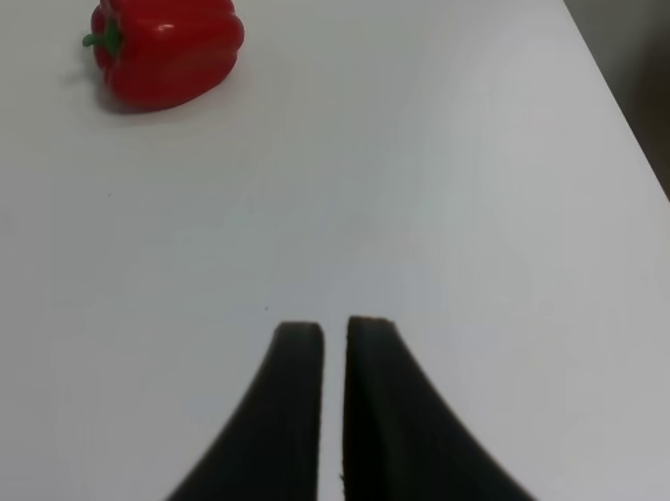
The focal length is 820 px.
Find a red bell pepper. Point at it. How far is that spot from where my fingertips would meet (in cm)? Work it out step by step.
Where the fingertips would meet: at (342, 389), depth ≈ 12.0 cm
Red bell pepper: at (166, 36), depth ≈ 48.4 cm
Forward = object depth - fingertip depth = 48.4 - 12.0 = 36.4 cm
Right of the fingertips ≈ -8.9 cm
Down from the fingertips ≈ -11.4 cm
Total distance = √(forward² + right² + down²) = √(36.4² + (-8.9)² + (-11.4)²) = 39.2 cm
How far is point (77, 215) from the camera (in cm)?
47.2
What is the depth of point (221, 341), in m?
0.42
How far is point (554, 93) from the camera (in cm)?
54.4
